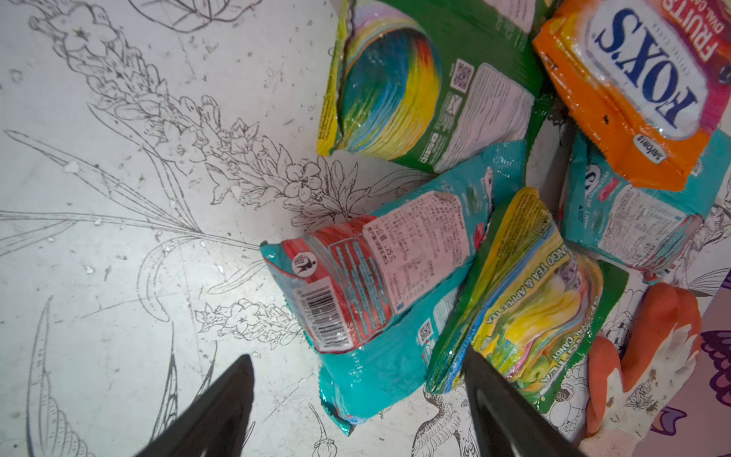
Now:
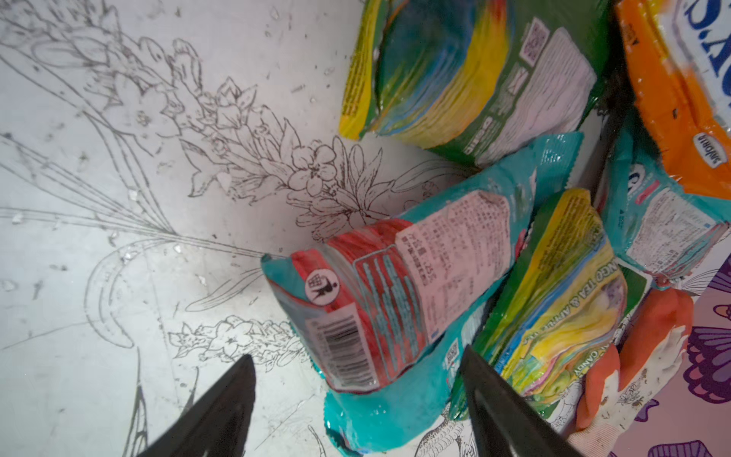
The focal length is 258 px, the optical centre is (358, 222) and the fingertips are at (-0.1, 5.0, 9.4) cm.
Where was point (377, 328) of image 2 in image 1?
[348, 296]
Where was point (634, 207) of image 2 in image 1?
[597, 203]
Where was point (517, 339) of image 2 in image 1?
[481, 317]
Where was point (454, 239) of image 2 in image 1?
[410, 229]
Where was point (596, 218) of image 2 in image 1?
[544, 211]
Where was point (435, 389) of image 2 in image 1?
[411, 361]
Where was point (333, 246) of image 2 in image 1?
[314, 235]
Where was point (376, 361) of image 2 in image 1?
[349, 325]
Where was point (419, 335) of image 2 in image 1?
[385, 305]
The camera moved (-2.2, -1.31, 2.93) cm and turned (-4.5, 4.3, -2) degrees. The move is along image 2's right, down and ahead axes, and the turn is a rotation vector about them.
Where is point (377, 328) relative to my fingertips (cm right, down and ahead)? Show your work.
Match in image 1: (348, 296)
Lens distortion: small
With the camera's turn undone = (348, 296) rotated by (4.5, -4.3, 2) degrees = (327, 274)
Disparity in y = 274 - 328 = -54 px
Pixels from centre = 274 - 222 = 52 px
Depth = (focal length · move down - pixels from centre · move ahead) / disparity = (258 · (-1.31) - 52 · 2.93) / (-54) = (-337.98 - 152.36) / (-54) = -490.34 / (-54) = 9.1 cm
Right of the camera ≈ 0.7 cm
Down from the camera ≈ 3.5 cm
From the fingertips = (right, down, depth) - fingertips = (0.7, 3.5, 9.1) - (-0.1, 5.0, 9.4) = (0.8, -1.5, -0.3) cm
Between the fingers? maybe
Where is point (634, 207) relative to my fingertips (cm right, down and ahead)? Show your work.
Match in image 1: (597, 203)
Lens distortion: small
With the camera's turn undone = (597, 203) rotated by (4.5, -4.3, 2) degrees = (566, 192)
Disparity in x = 566 - 634 = -68 px
Pixels from centre = 566 - 358 = 208 px
Depth = (focal length · move right - pixels from centre · move ahead) / disparity = (258 · (-2.2) - 208 · 2.93) / (-68) = (-567.6 - 609.44) / (-68) = -1177.04 / (-68) = 17.3 cm
Right of the camera = (x - centre x) · depth / focal length = (634 - 358) · 17.3 / 258 = 18.5 cm
Down from the camera = (y - centre y) · depth / focal length = (207 - 222) · 17.3 / 258 = -1.0 cm
From the fingertips = (right, down, depth) - fingertips = (18.5, -1.0, 17.3) - (-0.1, 5.0, 9.4) = (18.6, -6.0, 7.9) cm
Between the fingers? no
